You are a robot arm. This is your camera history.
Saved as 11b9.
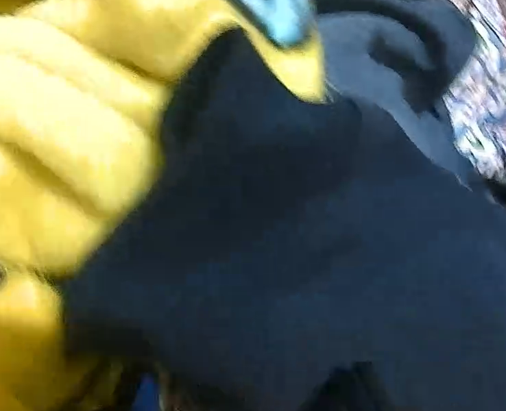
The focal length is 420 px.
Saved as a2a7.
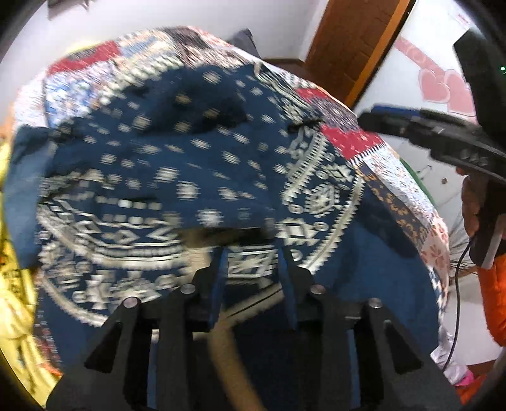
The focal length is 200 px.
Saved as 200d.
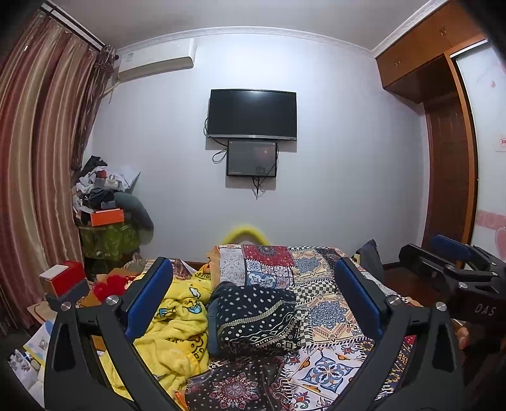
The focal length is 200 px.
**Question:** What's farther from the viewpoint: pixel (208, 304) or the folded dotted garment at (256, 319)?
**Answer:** Pixel (208, 304), I'd say.

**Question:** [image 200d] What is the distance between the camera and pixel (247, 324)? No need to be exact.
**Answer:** Approximately 39 centimeters.

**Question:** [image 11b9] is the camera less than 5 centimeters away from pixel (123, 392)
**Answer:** no

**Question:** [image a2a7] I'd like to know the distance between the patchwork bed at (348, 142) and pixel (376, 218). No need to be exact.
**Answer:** Around 16 centimeters, point to point.

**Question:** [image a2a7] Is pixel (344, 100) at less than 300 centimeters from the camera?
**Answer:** yes

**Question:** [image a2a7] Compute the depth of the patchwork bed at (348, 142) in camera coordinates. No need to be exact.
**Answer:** 28 centimeters or so.

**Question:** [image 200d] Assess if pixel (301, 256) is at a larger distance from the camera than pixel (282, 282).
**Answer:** yes

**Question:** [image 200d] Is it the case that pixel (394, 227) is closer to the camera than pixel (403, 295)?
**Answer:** no

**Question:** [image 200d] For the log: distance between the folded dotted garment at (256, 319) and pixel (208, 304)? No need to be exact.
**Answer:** It comes to 22 centimeters.

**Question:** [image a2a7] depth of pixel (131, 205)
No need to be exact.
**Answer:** Close to 16 centimeters.

